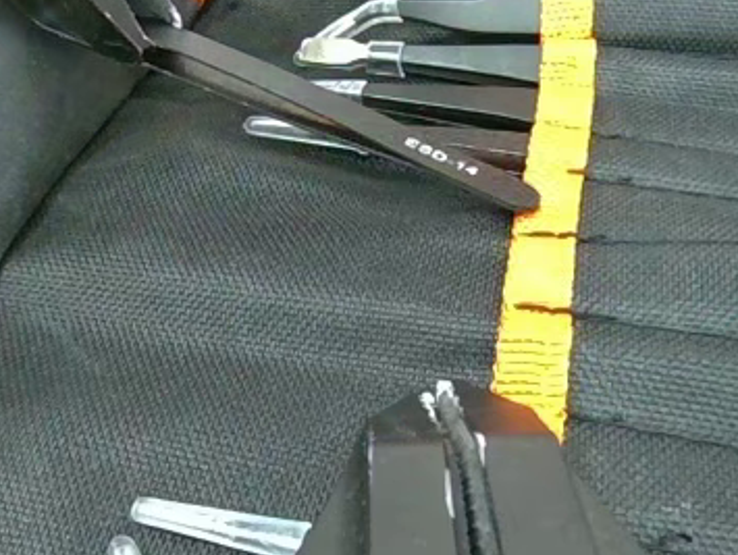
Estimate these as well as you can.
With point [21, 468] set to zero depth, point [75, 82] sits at 5 centimetres.
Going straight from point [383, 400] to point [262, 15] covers 11 centimetres.
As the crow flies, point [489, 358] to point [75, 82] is 9 centimetres.
